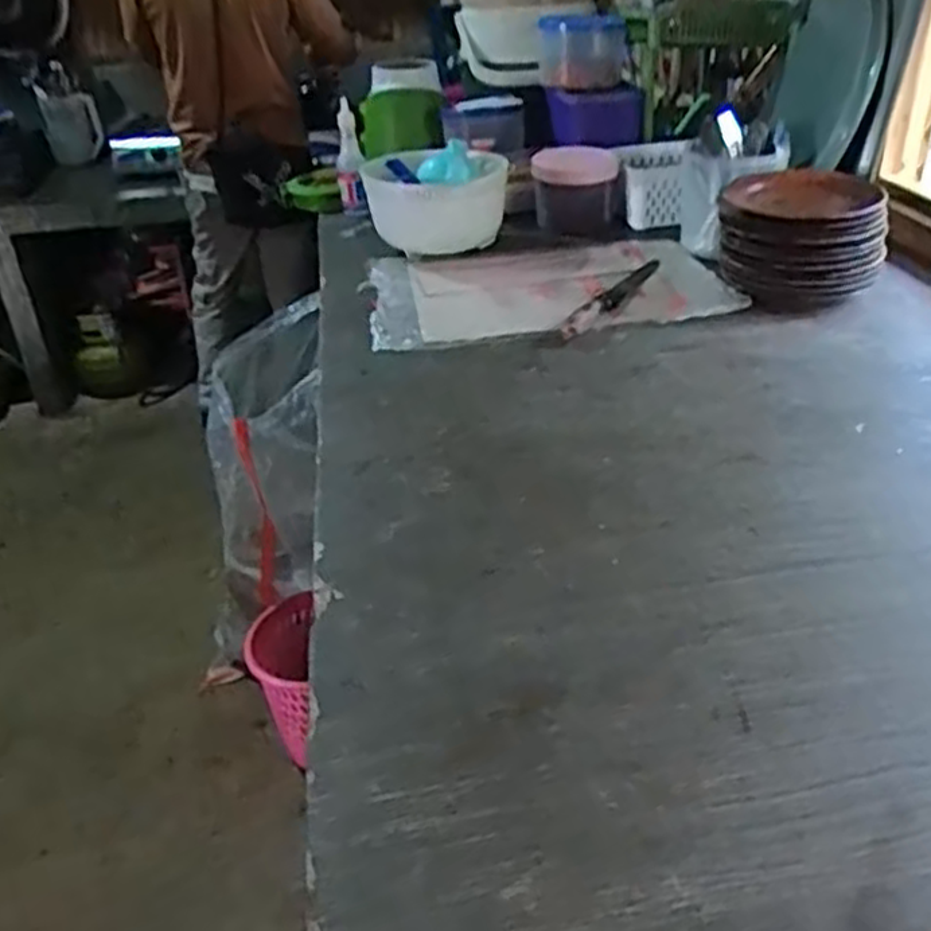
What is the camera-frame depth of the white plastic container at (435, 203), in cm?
124.7
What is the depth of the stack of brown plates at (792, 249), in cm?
108.9
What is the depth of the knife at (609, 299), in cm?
110.8
